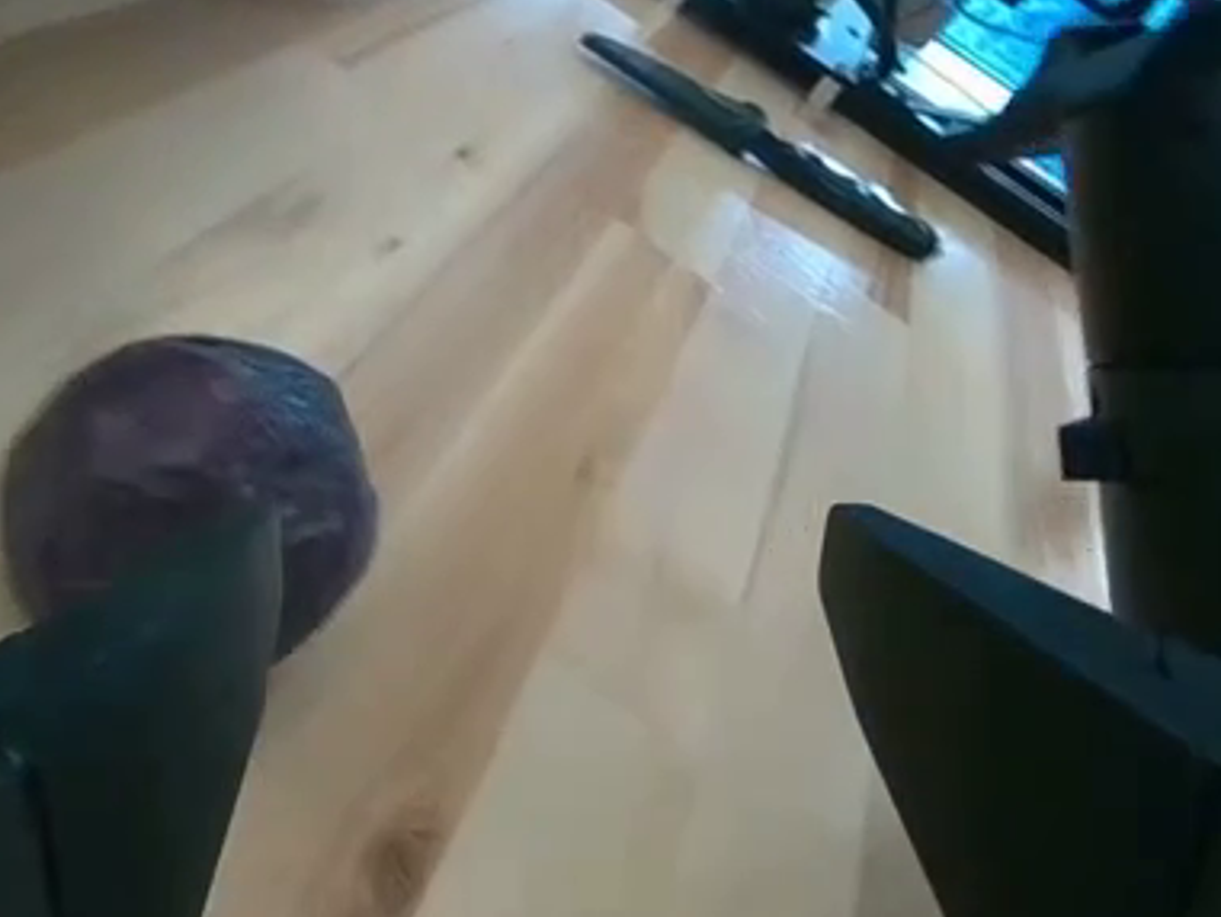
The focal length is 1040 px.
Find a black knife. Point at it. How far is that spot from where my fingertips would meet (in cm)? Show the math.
Where the fingertips would meet: pixel (574, 552), depth ≈ 11.0 cm
Black knife: pixel (722, 120), depth ≈ 49.9 cm
Ahead = object depth − fingertip depth = 49.9 − 11.0 = 38.9 cm
Right of the fingertips ≈ 10.7 cm
Down from the fingertips ≈ -13.9 cm
Total distance = √(ahead² + right² + down²) = √(38.9² + 10.7² + (-13.9)²) = 42.7 cm
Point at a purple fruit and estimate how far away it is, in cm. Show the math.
Position in the image: (197, 428)
Edge pixels: (8, 459), (375, 516)
Size in pixels = √((375 − 8)² + (516 − 459)²) = 371 px
True size ≈ 6.2 cm
Distance from the camera = focal length × true size / size in pixels = 1040 × 6.2 / 371 = 17.4 cm
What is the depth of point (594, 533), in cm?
27.0
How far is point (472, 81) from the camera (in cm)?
42.3
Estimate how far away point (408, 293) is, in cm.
30.4
